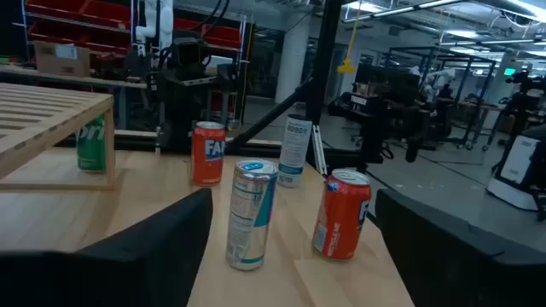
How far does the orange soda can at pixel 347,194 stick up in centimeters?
12.3 centimeters
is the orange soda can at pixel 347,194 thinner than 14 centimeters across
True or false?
true
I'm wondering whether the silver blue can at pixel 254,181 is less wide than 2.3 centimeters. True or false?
false
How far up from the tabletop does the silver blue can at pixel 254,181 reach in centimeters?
13.7 centimeters
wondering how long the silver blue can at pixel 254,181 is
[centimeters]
14.3 centimeters
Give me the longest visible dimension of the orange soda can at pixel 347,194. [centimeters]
12.8 centimeters
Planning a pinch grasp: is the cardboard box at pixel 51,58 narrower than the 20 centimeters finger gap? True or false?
false
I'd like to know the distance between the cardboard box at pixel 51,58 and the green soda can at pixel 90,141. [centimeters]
282.3 centimeters
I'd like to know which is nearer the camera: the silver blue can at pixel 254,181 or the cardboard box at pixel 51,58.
the silver blue can
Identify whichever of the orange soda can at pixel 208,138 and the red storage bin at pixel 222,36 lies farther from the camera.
the red storage bin
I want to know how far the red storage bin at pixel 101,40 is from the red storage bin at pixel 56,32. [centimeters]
49.4 centimeters
